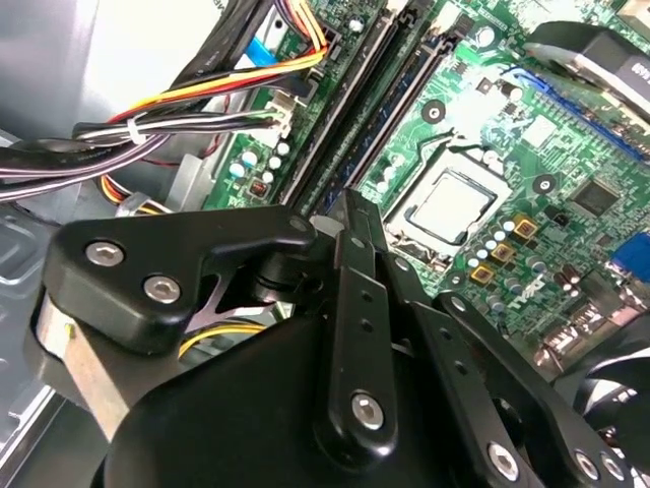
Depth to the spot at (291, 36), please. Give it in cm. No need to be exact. roughly 19 cm
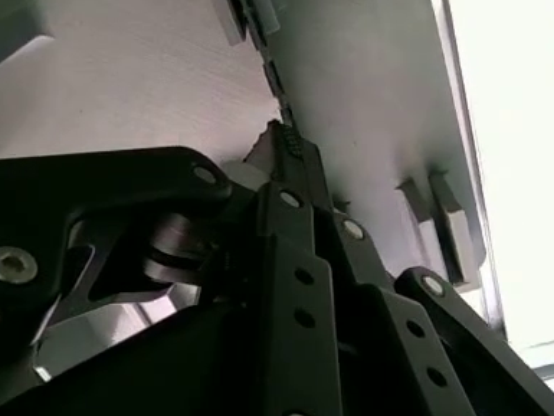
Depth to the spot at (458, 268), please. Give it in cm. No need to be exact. roughly 20 cm
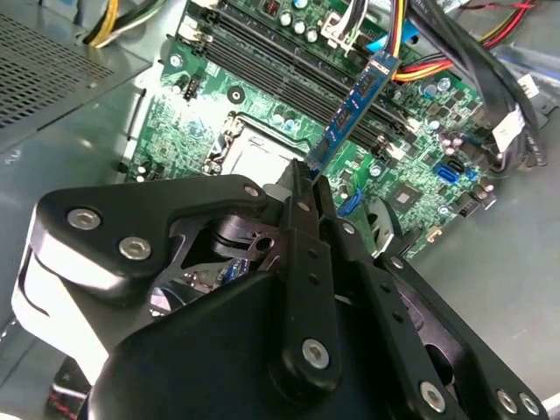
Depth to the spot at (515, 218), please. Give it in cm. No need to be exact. roughly 23 cm
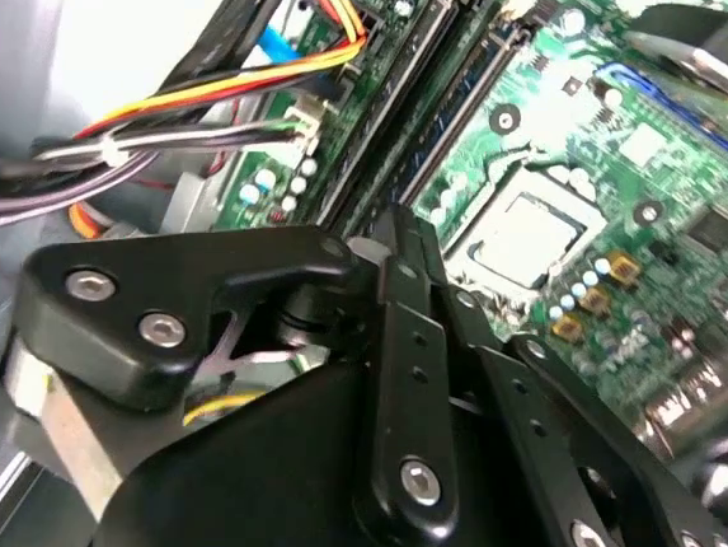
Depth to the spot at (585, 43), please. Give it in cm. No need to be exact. roughly 18 cm
